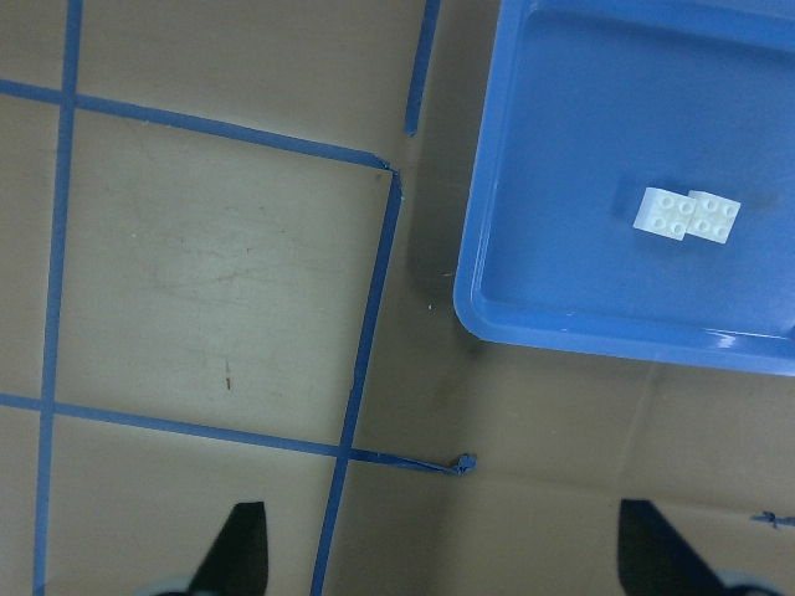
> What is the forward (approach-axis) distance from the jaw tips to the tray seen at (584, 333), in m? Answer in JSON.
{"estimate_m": 0.283}
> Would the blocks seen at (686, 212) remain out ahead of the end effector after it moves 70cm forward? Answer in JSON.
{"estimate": false}
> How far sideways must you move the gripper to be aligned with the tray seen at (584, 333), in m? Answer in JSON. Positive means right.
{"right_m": 0.129}
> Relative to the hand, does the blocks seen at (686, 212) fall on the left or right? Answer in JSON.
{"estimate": "right"}
